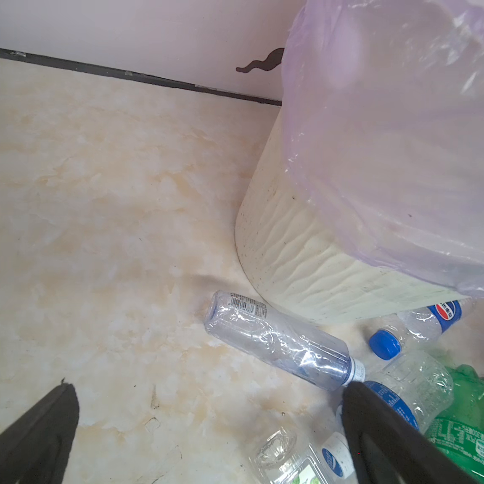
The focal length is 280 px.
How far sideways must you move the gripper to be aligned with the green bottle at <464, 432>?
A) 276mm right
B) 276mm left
A) 276mm right
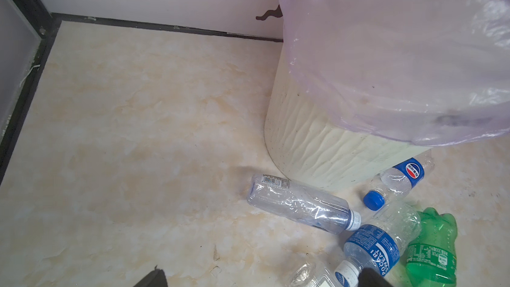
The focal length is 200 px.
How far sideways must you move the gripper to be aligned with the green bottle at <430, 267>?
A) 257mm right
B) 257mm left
A) 257mm right
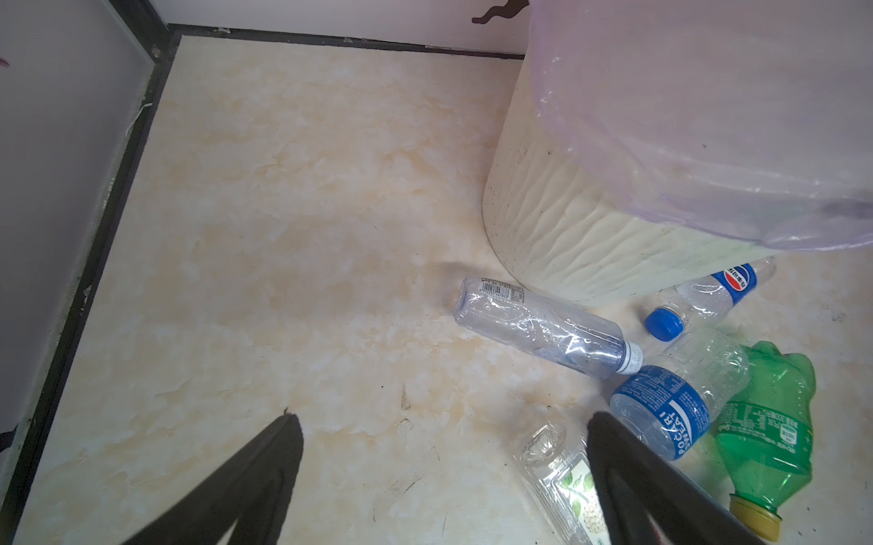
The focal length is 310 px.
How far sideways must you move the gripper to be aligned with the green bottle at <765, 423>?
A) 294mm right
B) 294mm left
A) 294mm right
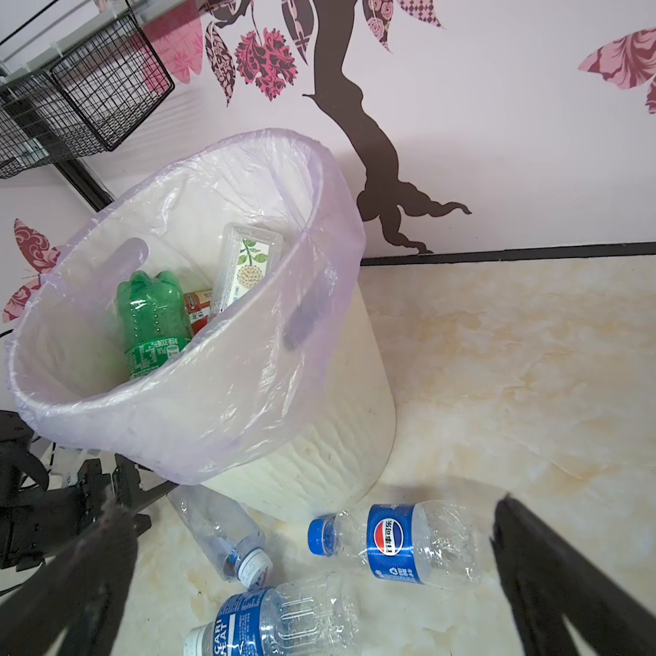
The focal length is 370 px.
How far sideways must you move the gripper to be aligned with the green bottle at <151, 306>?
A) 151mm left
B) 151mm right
A) 151mm left
